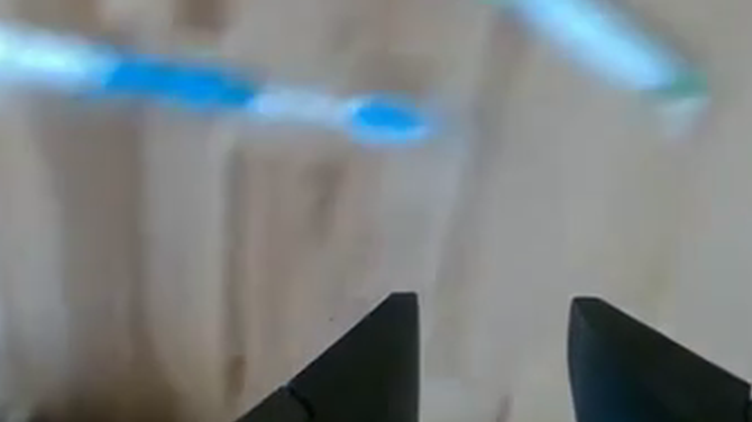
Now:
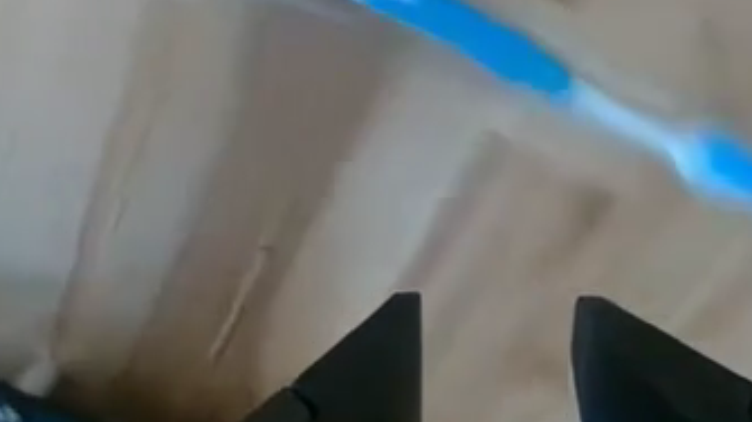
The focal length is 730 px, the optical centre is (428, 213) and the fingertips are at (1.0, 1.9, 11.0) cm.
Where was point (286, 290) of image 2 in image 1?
[152, 304]
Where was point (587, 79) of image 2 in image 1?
[266, 89]
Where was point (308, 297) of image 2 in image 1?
[173, 304]
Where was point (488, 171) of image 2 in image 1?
[243, 176]
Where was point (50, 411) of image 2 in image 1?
out of view
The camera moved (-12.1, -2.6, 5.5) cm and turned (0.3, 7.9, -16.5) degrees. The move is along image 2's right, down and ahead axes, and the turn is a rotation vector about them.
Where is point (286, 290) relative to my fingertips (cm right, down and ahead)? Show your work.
In image 1: (152, 304)
Lens distortion: small
Without the rotation = (152, 304) rotated by (-0.3, -7.9, 16.5) degrees = (14, 211)
Parallax in x = 14 - 286 = -272 px
Pixels from centre = 14 - 428 = -414 px
Depth = (focal length * move right - pixels from centre * move ahead) / parallax = (730 * (-12.1) - (-414) * 5.5) / (-272) = (-8833 - (-2277)) / (-272) = -6556 / (-272) = 24.1 cm
Right of the camera = (x - centre x) * depth / focal length = (286 - 428) * 24.1 / 730 = -4.7 cm
Down from the camera = (y - centre y) * depth / focal length = (290 - 213) * 24.1 / 730 = 2.5 cm
Offset = (right, down, depth) - fingertips = (-4.7, 2.5, 24.1) - (1.0, 1.9, 11.0) = (-5.7, 0.6, 13.1) cm
Between the fingers? no
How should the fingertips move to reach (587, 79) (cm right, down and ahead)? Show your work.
In image 1: (266, 89)
Lens distortion: small
Without the rotation = (266, 89) rotated by (-0.3, -7.9, 16.5) degrees = (202, 31)
Parallax in x = 202 - 587 = -385 px
Pixels from centre = 202 - 428 = -226 px
Depth = (focal length * move right - pixels from centre * move ahead) / parallax = (730 * (-12.1) - (-226) * 5.5) / (-385) = (-8833 - (-1243)) / (-385) = -7590 / (-385) = 19.7 cm
Right of the camera = (x - centre x) * depth / focal length = (587 - 428) * 19.7 / 730 = 4.3 cm
Down from the camera = (y - centre y) * depth / focal length = (79 - 213) * 19.7 / 730 = -3.6 cm
Offset = (right, down, depth) - fingertips = (4.3, -3.6, 19.7) - (1.0, 1.9, 11.0) = (3.3, -5.5, 8.7) cm
Between the fingers? no
